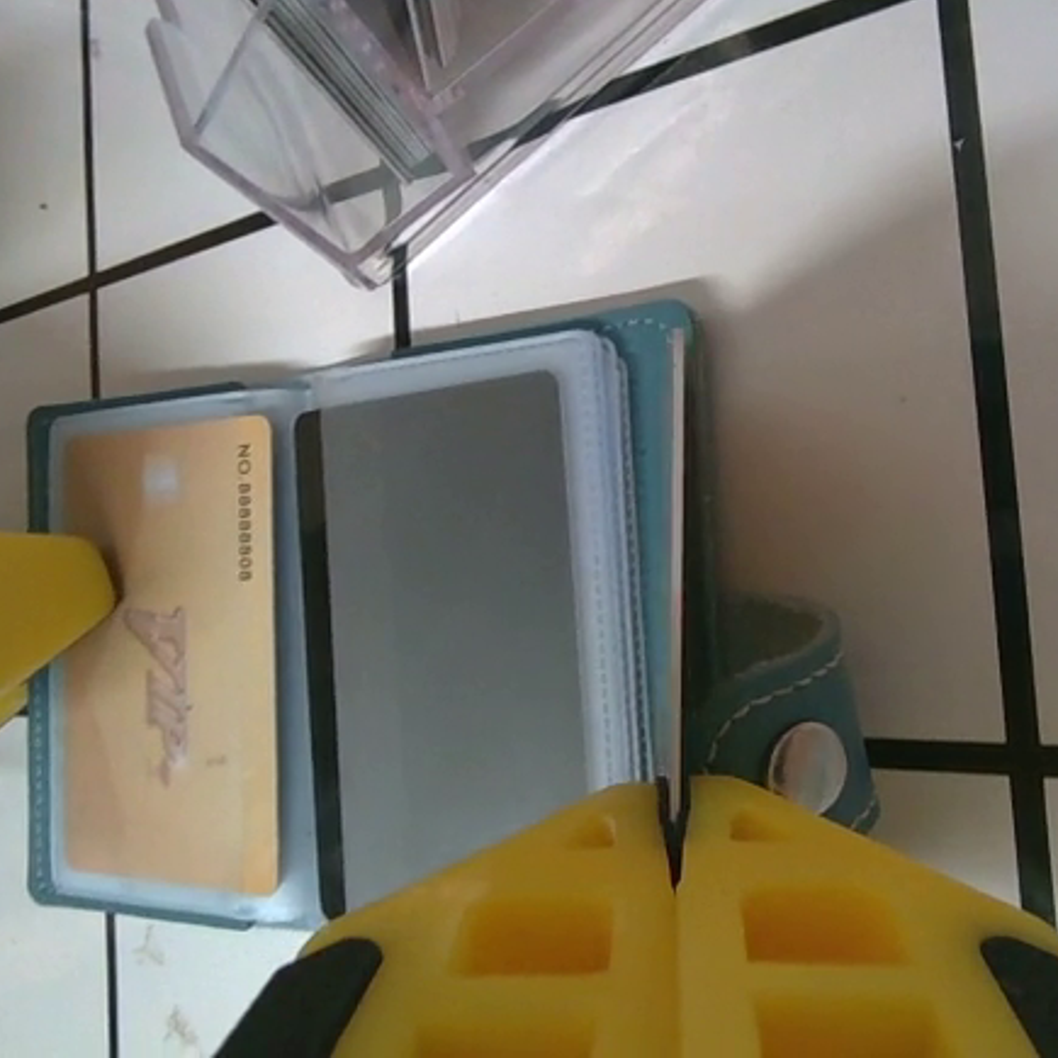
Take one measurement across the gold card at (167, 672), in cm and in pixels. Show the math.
Actual size ≈ 8.5 cm
Endpoints: (163, 428), (171, 882)
Apparent size = √((171 - 163)² + (882 - 428)²) = 454 px
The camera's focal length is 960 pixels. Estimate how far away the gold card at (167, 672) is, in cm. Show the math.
Depth = focal length · actual size / apparent size = 960 · 8.5 / 454 = 18.0 cm
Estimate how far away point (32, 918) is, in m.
0.23
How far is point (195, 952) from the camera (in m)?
0.20
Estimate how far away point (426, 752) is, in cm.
14.7
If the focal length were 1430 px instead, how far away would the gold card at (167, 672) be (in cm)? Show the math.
Depth = focal length · actual size / apparent size = 1430 · 8.5 / 454 = 26.8 cm
